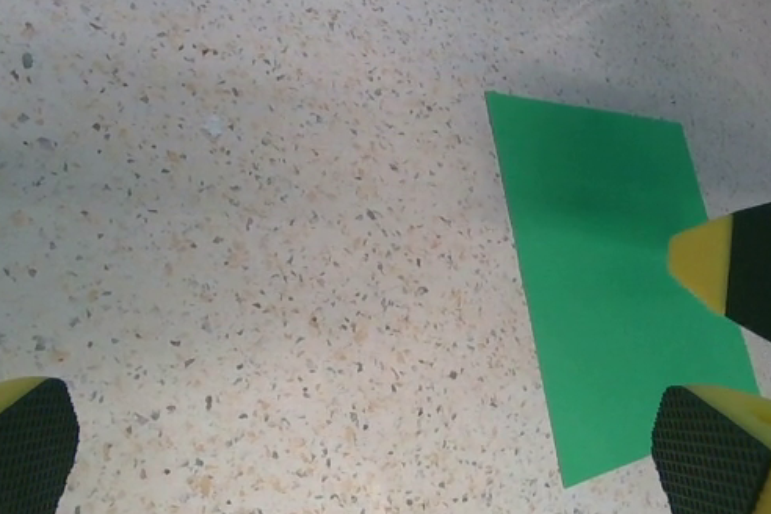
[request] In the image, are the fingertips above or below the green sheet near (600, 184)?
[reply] below
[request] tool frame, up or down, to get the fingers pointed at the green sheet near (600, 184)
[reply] down
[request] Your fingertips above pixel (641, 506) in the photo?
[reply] yes
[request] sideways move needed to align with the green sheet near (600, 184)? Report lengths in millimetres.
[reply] 134 to the right
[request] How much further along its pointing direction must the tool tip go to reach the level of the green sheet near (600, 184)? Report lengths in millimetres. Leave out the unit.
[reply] 245
